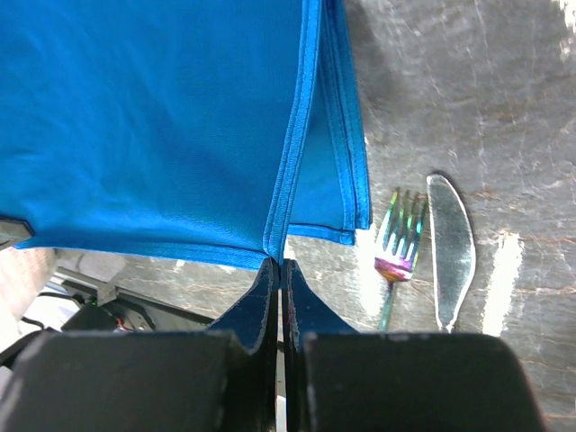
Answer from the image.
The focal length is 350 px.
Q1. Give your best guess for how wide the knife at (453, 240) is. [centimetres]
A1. 2.2 cm

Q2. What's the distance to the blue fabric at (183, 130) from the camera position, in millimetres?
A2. 195 mm

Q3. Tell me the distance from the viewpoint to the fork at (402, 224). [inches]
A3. 8.1 in

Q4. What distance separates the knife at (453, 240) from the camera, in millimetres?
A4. 196 mm

